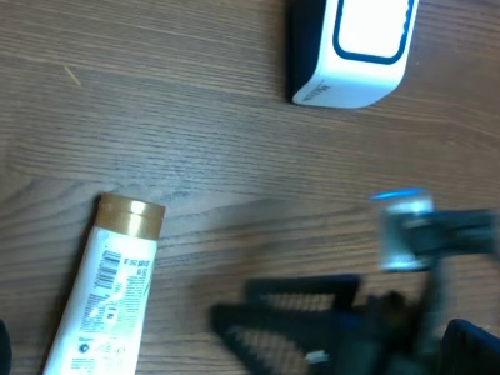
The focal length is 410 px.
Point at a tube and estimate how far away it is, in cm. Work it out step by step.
Position in the image: (90, 365)
Opposite edges: (66, 305), (141, 328)
Span in the image = sqrt((141 - 66)**2 + (328 - 305)**2) = 78 px
Real span ~ 5.6 cm
Distance = focal length * real span / span in the image = 410 * 5.6 / 78 = 29.4 cm
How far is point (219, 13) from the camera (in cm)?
36.6
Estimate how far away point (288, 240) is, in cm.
37.8
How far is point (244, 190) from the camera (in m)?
0.36
